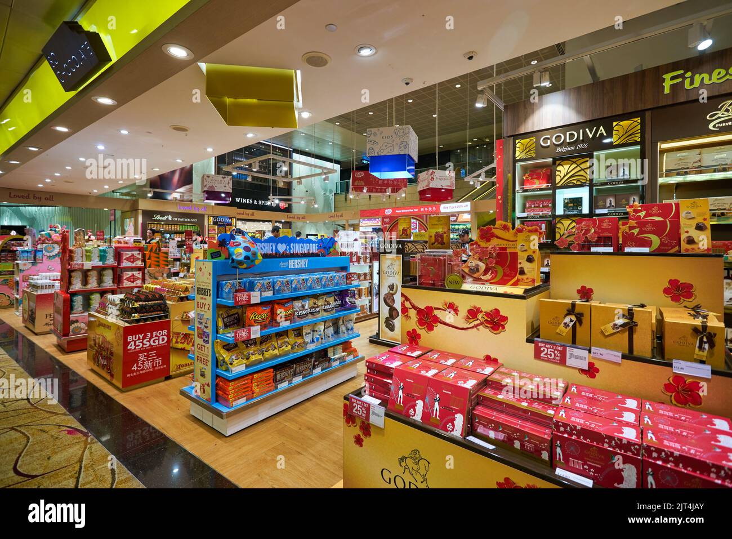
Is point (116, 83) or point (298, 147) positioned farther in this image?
point (298, 147)

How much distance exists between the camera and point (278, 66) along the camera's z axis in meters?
3.07

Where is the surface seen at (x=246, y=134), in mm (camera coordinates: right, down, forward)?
(-1849, -2098, 5137)

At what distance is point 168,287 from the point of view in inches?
182

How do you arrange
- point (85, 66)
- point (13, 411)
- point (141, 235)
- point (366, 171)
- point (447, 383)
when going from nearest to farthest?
point (447, 383), point (85, 66), point (13, 411), point (366, 171), point (141, 235)

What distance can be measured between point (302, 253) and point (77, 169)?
6.83 metres

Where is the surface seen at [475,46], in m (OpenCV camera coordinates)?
(0.90, -1.83, 2.72)

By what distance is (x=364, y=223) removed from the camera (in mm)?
17297

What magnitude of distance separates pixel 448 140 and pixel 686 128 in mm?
11599

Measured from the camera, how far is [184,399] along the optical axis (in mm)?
3799

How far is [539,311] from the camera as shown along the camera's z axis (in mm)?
1990

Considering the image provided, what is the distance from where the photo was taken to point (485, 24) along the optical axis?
2.42m

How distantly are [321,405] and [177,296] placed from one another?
95.5 inches

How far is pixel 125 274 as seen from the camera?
5922 millimetres

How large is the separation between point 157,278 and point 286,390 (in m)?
4.33

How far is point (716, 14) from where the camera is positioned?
2857 millimetres

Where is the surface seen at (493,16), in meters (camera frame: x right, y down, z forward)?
(0.90, -1.78, 2.33)

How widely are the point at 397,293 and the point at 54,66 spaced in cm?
466

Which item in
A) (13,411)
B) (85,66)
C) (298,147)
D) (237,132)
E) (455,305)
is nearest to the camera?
(455,305)

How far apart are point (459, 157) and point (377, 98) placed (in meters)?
14.1

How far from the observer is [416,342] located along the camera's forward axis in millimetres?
2193

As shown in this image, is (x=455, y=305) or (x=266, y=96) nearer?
(x=455, y=305)

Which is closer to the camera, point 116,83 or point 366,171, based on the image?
point 116,83
